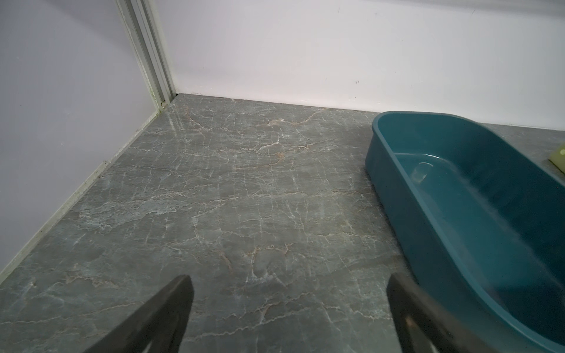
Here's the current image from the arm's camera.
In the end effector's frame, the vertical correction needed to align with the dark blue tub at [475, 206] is 5.9 cm down.
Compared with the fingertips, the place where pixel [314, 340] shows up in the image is lower.
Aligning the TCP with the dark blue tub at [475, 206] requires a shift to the right.
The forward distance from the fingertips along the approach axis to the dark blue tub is 14.1 cm.
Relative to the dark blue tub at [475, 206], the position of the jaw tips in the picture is lower.
